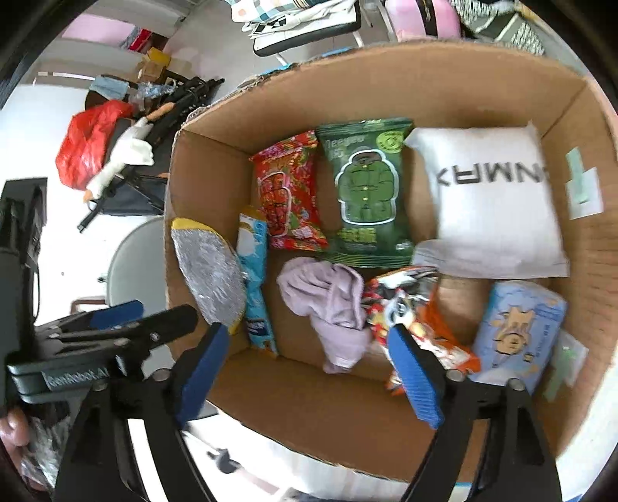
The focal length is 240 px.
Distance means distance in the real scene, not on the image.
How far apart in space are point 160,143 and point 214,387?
166.3cm

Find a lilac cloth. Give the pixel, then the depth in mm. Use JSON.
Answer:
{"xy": [332, 305], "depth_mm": 172}

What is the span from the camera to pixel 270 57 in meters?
1.088

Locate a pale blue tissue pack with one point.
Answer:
(517, 332)

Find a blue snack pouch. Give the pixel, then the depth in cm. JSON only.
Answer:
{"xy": [255, 286], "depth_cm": 22.2}

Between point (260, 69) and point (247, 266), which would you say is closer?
point (247, 266)

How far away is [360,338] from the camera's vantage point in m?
0.176

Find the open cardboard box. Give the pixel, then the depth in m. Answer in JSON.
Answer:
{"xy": [386, 89], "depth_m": 0.127}

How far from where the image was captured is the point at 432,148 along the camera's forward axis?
13.5 cm

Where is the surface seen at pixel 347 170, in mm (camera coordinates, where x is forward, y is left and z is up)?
(171, -31, 69)

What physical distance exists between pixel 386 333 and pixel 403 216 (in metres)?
0.087

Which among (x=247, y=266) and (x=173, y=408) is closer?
(x=173, y=408)

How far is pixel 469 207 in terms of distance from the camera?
0.118 meters

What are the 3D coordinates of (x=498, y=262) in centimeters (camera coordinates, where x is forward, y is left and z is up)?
(12.0, -12.5, -0.1)

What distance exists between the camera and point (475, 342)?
0.464ft

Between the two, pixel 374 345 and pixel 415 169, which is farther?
pixel 374 345

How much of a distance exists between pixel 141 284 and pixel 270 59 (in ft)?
5.032

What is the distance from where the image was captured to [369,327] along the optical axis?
177 mm

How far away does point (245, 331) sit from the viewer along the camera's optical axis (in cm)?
26.8

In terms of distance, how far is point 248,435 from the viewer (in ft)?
1.066

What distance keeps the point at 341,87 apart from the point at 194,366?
0.601ft
